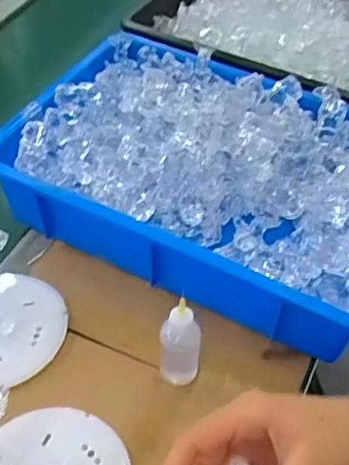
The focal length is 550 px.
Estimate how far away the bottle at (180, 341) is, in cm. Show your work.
Edges: (180, 298), (180, 386)
True span ≈ 7.5 cm
Span in the image = 386 - 298 = 88 px
Distance from the camera = focal length · true span / span in the image = 550 · 7.5 / 88 = 46.9 cm
